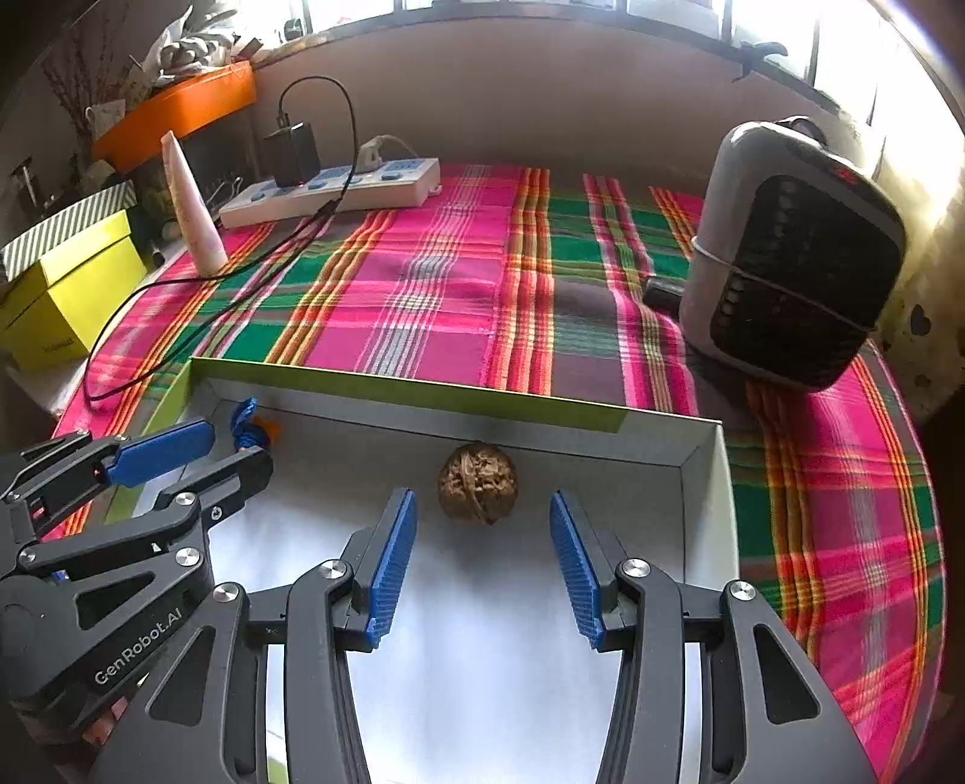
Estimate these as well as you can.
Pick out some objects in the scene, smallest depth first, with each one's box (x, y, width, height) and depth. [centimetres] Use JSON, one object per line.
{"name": "white cardboard box", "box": [180, 359, 558, 425], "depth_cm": 10.2}
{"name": "black power adapter", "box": [263, 122, 58, 66], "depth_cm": 27.5}
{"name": "white power strip", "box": [220, 159, 220, 69], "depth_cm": 27.6}

